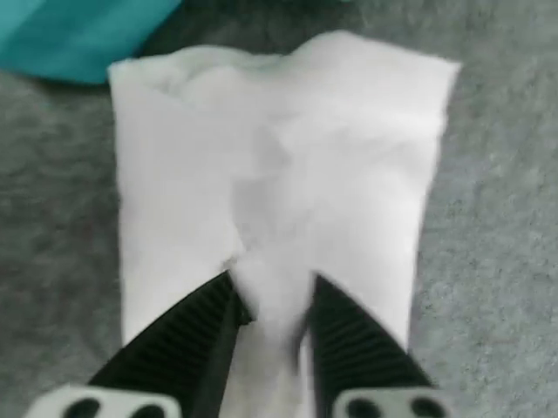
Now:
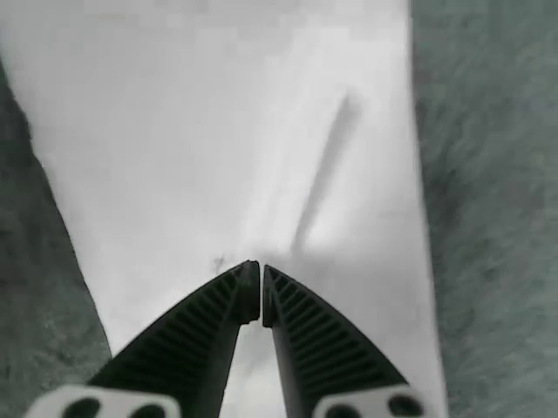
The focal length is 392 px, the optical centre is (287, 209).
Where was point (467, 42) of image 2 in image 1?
[464, 208]
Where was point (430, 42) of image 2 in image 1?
[439, 202]
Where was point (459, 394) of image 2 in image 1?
out of view
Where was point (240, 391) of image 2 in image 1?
out of view
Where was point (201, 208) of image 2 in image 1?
hidden
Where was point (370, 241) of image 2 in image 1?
hidden
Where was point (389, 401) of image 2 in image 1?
on the gripper
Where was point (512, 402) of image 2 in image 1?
out of view
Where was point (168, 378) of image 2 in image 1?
on the gripper
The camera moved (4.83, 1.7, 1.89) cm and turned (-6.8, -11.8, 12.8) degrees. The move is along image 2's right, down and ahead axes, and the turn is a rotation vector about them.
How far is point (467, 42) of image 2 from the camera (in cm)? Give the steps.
Match in image 1: (464, 208)
Lens distortion: small
Corrected for the turn = (464, 208) rotated by (6.8, 11.8, -12.8) degrees = (565, 103)
Shift in x = 565 - 467 = 98 px
Pixels from centre = 565 - 287 = 278 px
Depth = (focal length * move right - pixels from centre * move ahead) / shift = (392 * 4.83 - 278 * 1.89) / 98 = (1893.36 - 525.42) / 98 = 1367.94 / 98 = 14.0 cm
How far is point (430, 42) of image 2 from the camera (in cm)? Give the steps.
Match in image 1: (439, 202)
Lens distortion: small
Corrected for the turn = (439, 202) rotated by (6.8, 11.8, -12.8) degrees = (532, 104)
Shift in x = 532 - 430 = 102 px
Pixels from centre = 532 - 287 = 245 px
Depth = (focal length * move right - pixels from centre * move ahead) / shift = (392 * 4.83 - 245 * 1.89) / 102 = (1893.36 - 463.05) / 102 = 1430.31 / 102 = 14.0 cm
